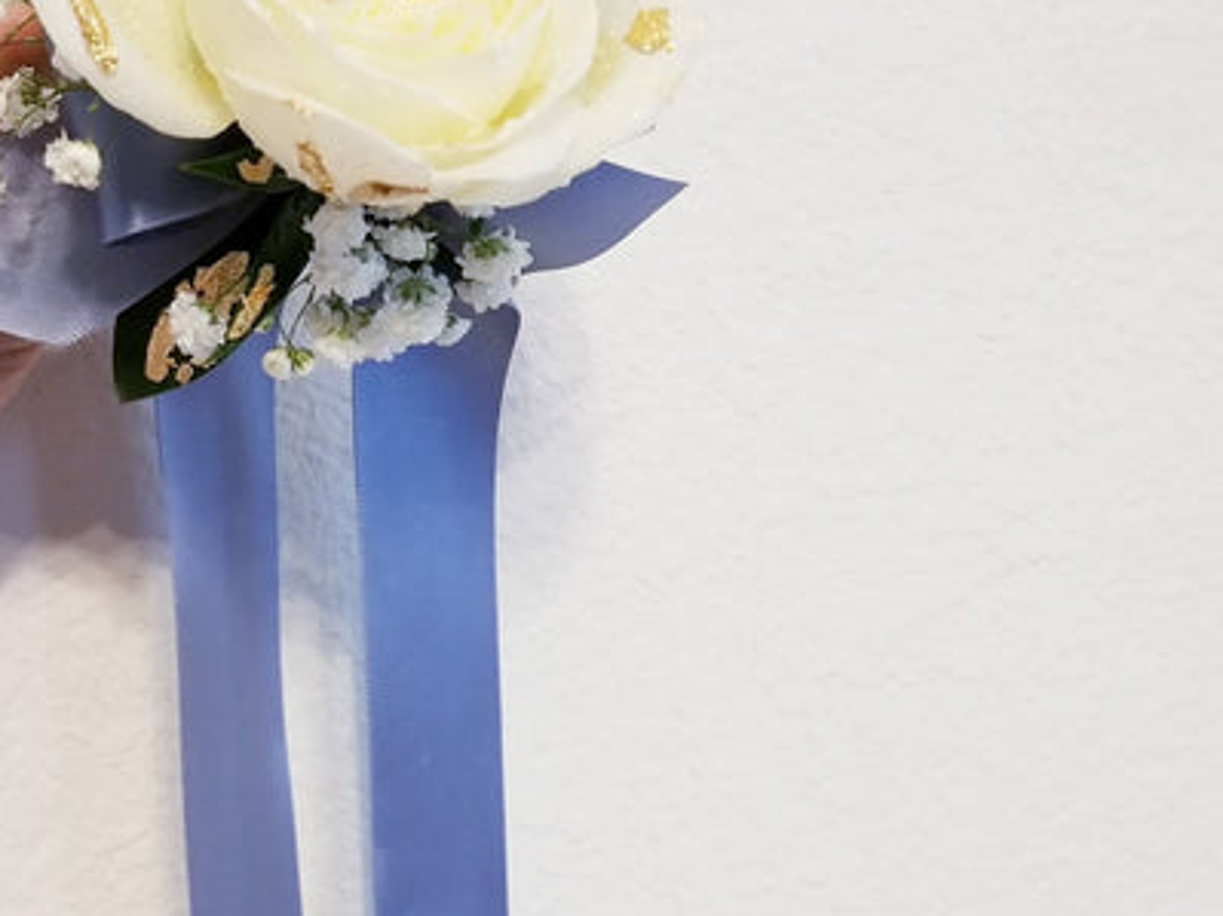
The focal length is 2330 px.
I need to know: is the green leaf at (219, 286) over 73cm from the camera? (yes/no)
no
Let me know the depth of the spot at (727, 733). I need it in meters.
about 0.457m
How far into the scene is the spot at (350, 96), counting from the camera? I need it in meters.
about 0.304m
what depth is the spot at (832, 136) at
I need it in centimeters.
about 46.5cm
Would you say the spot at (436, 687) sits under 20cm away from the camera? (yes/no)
no
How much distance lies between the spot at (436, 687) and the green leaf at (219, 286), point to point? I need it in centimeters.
about 11.0cm
